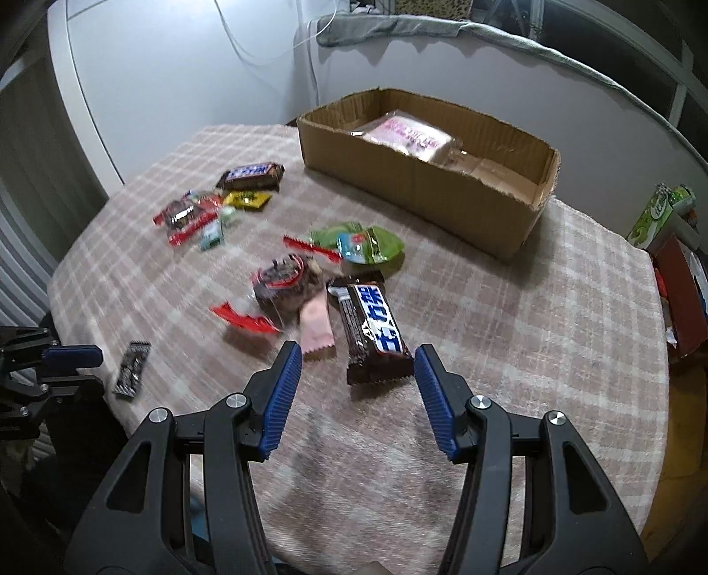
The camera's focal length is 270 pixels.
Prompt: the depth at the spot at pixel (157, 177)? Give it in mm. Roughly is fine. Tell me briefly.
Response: About 338 millimeters.

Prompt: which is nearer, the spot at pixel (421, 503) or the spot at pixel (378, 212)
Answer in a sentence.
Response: The spot at pixel (421, 503) is closer to the camera.

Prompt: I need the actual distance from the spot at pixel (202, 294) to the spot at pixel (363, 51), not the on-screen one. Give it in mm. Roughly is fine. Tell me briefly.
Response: About 732 millimeters apart.

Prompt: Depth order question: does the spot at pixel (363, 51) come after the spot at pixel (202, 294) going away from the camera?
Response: yep

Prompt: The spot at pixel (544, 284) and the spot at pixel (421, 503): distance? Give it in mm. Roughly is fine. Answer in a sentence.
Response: The distance is about 191 millimeters.

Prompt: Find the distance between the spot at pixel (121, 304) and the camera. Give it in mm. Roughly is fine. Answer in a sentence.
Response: I'd estimate 194 millimeters.

